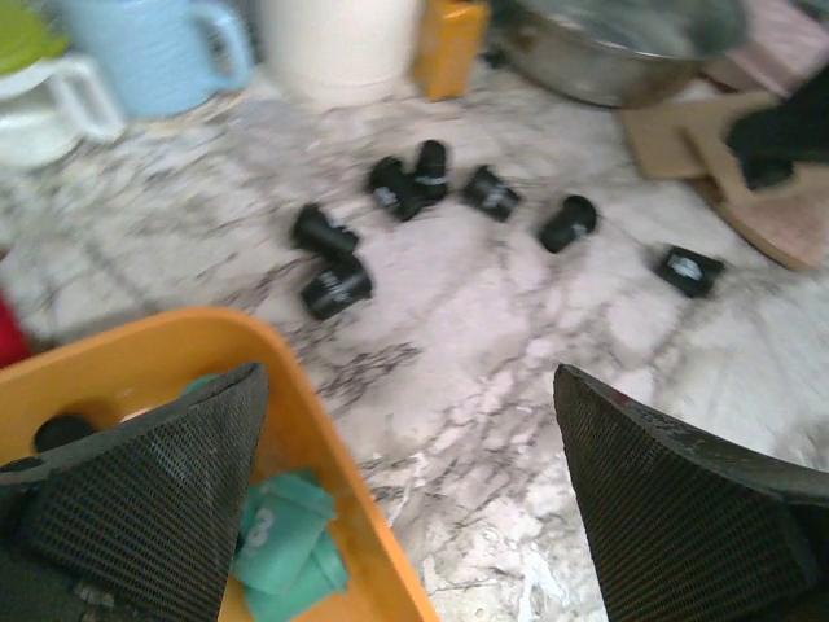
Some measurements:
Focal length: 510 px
**sideways move needed to align with the yellow bottle?**
1.5 in right

**Approach-axis distance from fingertips to the yellow bottle, please.**
around 14.2 in

